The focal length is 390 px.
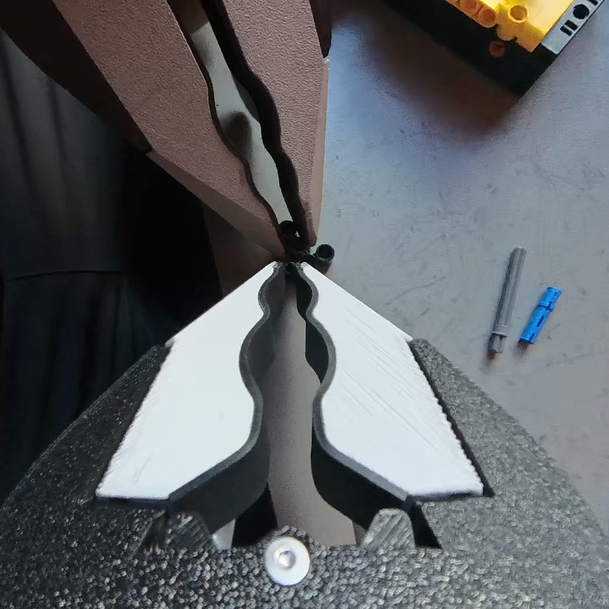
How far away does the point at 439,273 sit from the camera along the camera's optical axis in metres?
0.163

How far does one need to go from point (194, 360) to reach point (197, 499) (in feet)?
0.111

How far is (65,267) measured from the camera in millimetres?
235

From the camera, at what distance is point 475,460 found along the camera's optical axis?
7.0 centimetres

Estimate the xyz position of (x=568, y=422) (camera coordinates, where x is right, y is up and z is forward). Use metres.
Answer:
(0.101, -0.045, 0.155)

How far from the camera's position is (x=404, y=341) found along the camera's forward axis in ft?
0.324

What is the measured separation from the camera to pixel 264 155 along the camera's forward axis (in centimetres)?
17.0

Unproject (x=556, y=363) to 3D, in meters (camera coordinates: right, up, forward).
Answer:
(0.099, -0.023, 0.158)

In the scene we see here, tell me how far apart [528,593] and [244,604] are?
3.7cm

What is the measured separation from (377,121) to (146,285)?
0.190 metres

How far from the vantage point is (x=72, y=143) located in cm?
23.9

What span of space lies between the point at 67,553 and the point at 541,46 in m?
0.201

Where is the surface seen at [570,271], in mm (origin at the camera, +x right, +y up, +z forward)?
(107, 13, 163)

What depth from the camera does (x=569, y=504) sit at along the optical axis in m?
0.064

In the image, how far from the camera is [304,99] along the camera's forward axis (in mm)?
125

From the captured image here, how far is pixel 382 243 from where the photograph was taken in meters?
0.165
